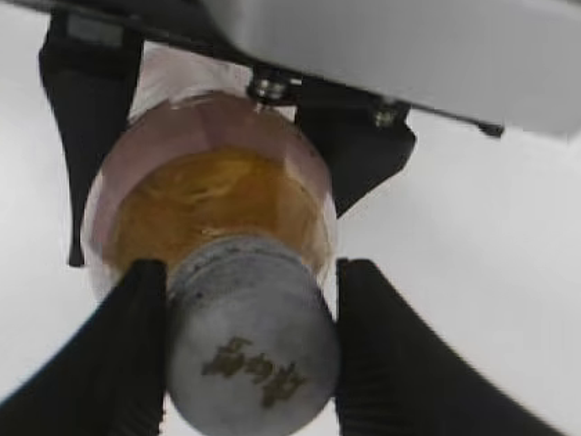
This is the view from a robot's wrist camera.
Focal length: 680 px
**Find the depth of the surface at 238,31.**
Roughly 9.5 cm.

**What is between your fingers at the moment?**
A round, light-grey cap

**Camera-to-surface at 44,215 range?**
Roughly 31.4 cm.

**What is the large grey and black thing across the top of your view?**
It looks like another robot gripper, with a grey body and black fingers.

**If I'm looking through this camera, how far away is the light-grey cap at 251,357?**
Roughly 10.7 cm.

**Can you estimate how far the light-grey cap at 251,357 is from the surface at 490,74?**
Roughly 5.6 cm.

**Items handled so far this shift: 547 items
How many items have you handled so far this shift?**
547 items

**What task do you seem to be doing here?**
I seem to be gripping the cap of a container held by another gripper, perhaps to open it or hand it over.

